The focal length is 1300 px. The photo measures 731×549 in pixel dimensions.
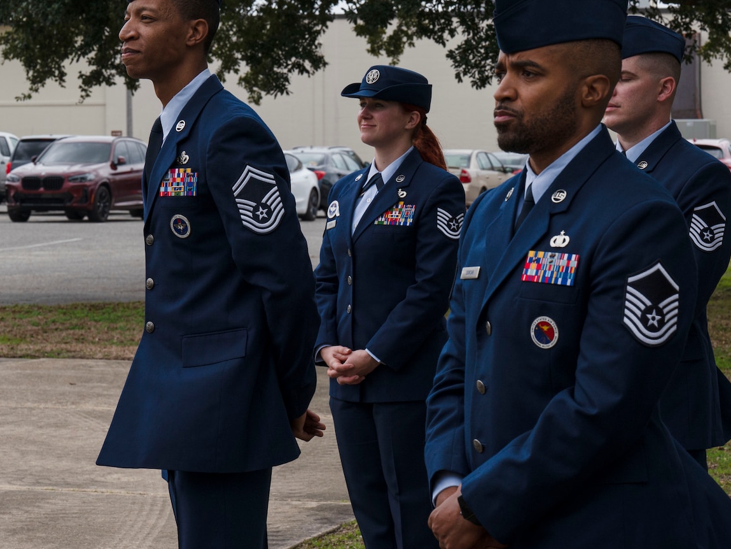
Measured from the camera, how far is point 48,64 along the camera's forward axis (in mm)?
15886

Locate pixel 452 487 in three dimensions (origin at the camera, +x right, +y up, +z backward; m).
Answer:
(0.17, -0.43, -2.61)

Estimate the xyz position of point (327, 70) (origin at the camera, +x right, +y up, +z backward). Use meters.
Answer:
(-1.33, 7.27, -46.66)

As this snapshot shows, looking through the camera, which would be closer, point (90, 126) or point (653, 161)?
point (653, 161)

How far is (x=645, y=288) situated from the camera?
244cm

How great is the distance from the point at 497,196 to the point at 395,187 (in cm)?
202

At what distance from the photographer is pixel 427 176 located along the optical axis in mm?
4944

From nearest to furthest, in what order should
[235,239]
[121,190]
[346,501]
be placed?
[235,239] → [346,501] → [121,190]

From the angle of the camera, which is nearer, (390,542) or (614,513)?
(614,513)

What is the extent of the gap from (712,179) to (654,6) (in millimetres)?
10260

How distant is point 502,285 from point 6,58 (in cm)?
1440

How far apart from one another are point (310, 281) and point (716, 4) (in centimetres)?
993

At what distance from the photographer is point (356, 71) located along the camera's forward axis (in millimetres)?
45942

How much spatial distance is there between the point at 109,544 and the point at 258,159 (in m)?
2.77

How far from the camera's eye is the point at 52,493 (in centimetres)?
659

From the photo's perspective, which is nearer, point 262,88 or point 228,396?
point 228,396

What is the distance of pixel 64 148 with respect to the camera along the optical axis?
29322 mm

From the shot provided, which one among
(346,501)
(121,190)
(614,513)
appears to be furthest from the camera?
(121,190)

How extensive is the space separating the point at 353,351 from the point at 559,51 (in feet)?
7.61

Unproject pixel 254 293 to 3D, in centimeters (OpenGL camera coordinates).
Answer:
(-30, -5, -362)

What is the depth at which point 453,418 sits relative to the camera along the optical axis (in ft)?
9.20

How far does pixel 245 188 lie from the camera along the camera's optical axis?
3.54m

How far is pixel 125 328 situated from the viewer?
501 inches
